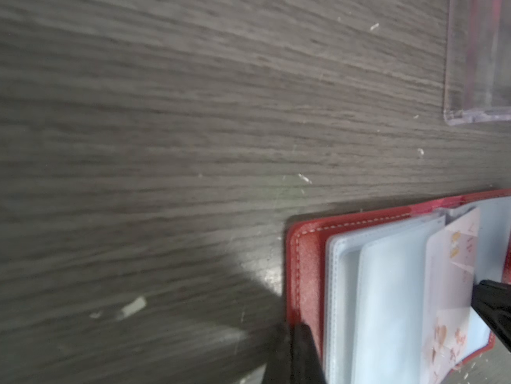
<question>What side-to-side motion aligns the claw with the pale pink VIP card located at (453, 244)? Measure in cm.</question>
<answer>8 right</answer>
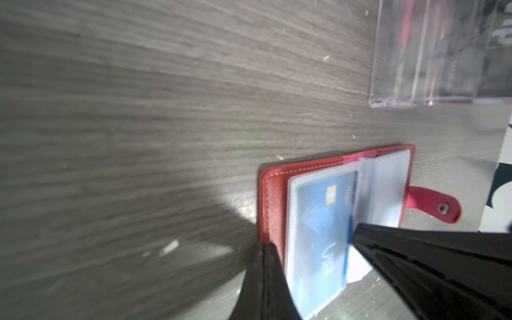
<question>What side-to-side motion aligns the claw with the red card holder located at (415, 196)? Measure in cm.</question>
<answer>14 right</answer>
